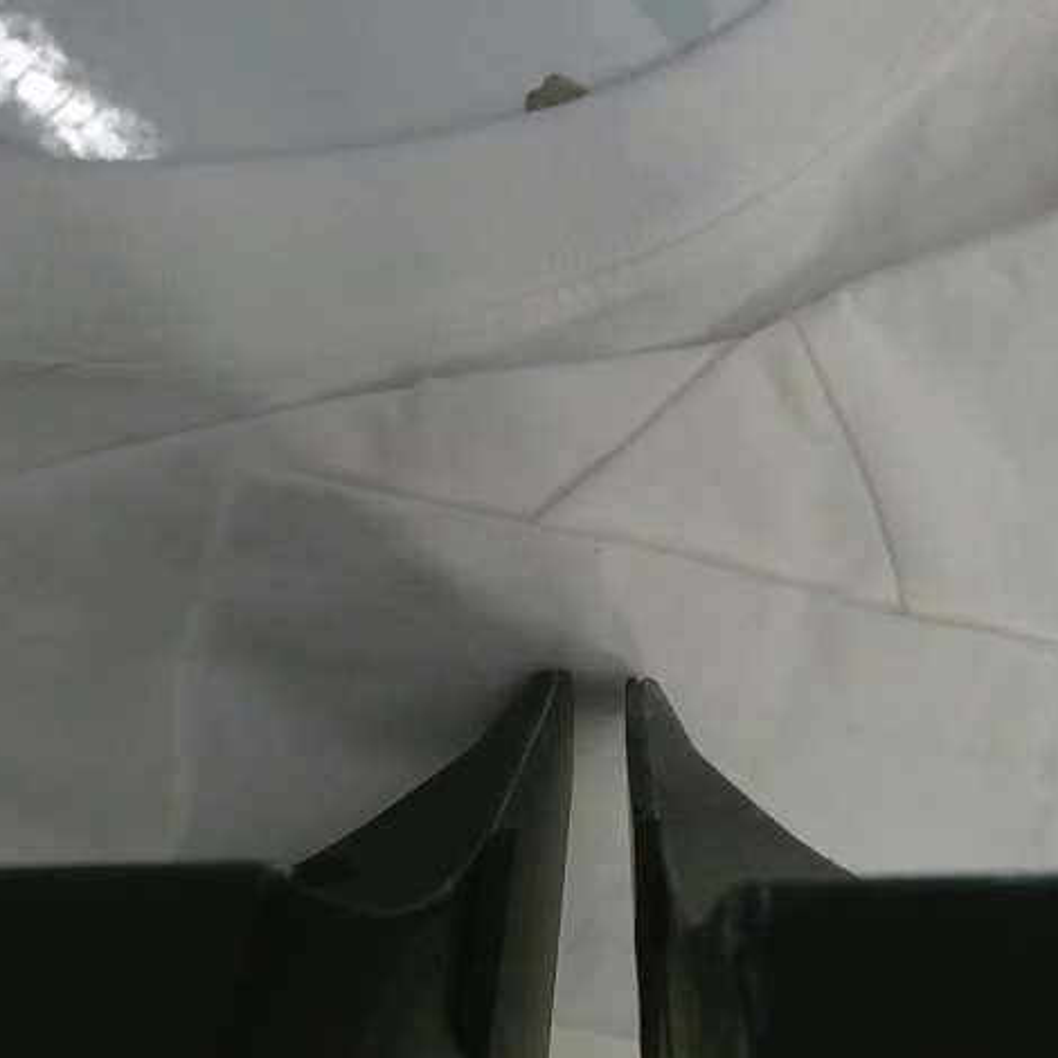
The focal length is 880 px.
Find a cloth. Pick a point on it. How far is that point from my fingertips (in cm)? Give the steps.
Where the fingertips would meet: pixel (596, 693), depth ≈ 14.8 cm
Cloth: pixel (748, 381), depth ≈ 15.2 cm
Forward = object depth - fingertip depth = 15.2 - 14.8 = 0.4 cm
Right of the fingertips ≈ 2.6 cm
Down from the fingertips ≈ -5.3 cm
Total distance = sqrt(forward^2 + right^2 + down^2) = sqrt(0.4^2 + 2.6^2 + (-5.3)^2) = 5.9 cm
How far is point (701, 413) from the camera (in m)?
0.150
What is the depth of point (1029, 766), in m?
0.215
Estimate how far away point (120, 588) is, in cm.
11.6
